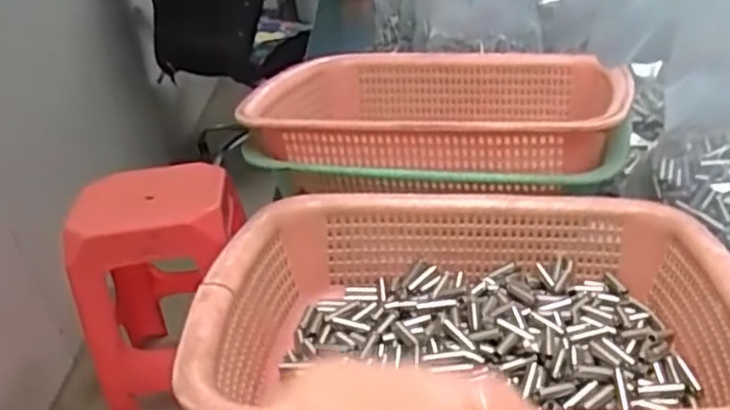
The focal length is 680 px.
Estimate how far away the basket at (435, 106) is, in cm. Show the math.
Edge pixels: (235, 113), (629, 113)
True size ≈ 33.1 cm
Size in the image = 629 − 235 = 394 px
Depth = focal length × true size ÷ size in the image = 680 × 33.1 ÷ 394 = 57.1 cm
